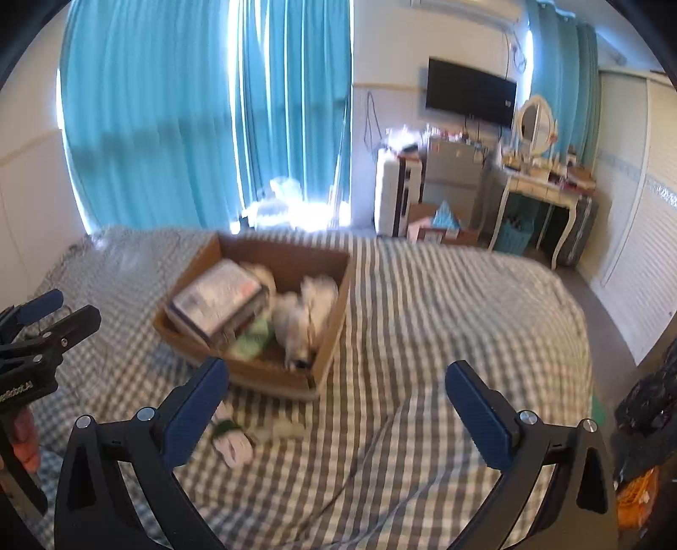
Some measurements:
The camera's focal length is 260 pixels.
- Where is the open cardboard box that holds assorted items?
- On the checked bed
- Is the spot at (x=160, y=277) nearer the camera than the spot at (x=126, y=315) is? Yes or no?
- No
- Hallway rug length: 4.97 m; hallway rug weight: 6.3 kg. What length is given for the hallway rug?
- 4.97 m
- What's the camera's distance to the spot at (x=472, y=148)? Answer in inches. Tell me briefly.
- Looks like 54.4 in.
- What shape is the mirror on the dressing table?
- The mirror is oval.
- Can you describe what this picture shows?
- A bedroom seen past dark gripper jaws, with an open box of items on a checked bed, blue curtains, a wall-mounted TV and a dressing table.
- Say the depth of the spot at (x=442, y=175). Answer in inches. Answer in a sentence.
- That's 60.1 in.
